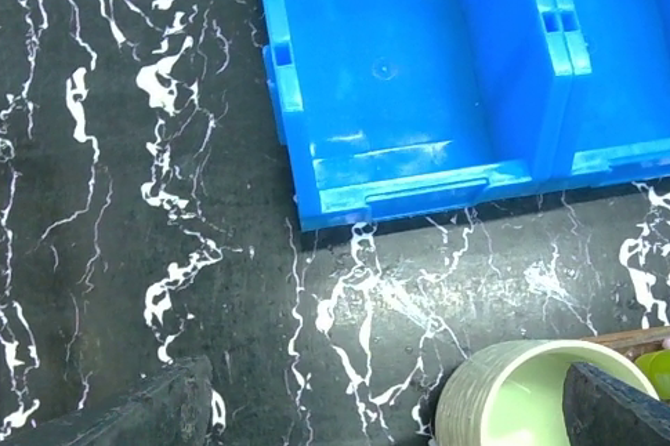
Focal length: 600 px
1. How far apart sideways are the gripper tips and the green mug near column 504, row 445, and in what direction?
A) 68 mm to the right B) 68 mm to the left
A
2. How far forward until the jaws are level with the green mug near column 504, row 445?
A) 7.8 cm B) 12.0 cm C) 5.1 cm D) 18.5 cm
A
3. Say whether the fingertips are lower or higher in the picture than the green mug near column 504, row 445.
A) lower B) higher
B
